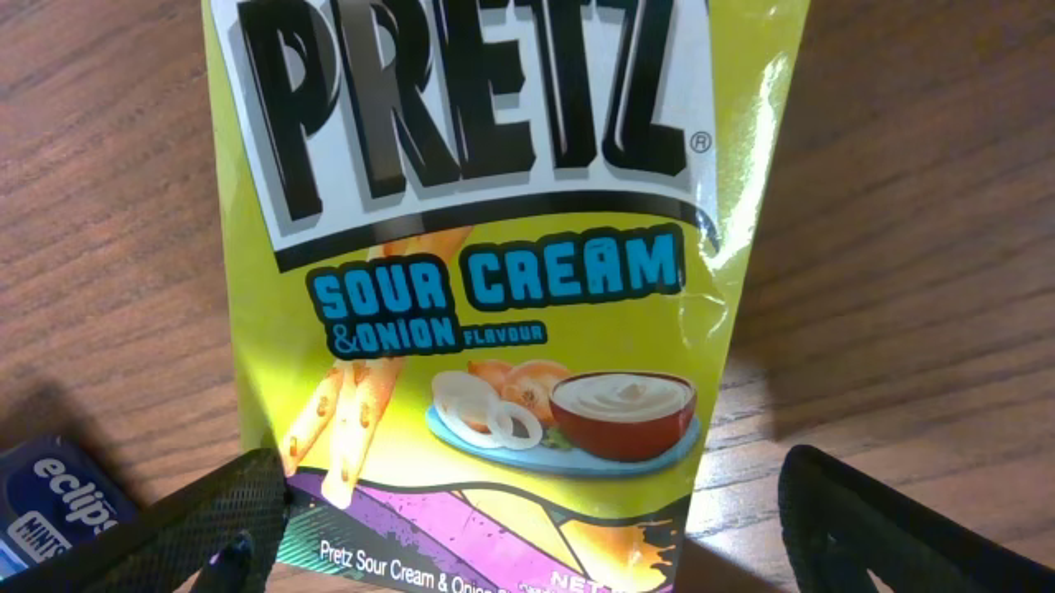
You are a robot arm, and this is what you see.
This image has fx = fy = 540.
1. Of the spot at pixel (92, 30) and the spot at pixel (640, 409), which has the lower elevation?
spot at pixel (92, 30)
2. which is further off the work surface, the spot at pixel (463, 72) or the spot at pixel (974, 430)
spot at pixel (463, 72)
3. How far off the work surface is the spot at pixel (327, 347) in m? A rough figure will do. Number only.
0.03
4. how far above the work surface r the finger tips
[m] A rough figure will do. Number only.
0.02
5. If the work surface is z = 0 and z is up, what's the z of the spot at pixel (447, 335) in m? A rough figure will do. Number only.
0.03
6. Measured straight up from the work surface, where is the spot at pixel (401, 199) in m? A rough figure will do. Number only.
0.03
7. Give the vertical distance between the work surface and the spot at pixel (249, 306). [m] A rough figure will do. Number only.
0.03
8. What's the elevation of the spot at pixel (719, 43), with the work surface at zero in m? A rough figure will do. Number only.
0.03
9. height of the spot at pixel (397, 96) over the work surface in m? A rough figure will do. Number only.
0.03
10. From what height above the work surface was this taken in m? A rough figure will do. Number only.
0.10
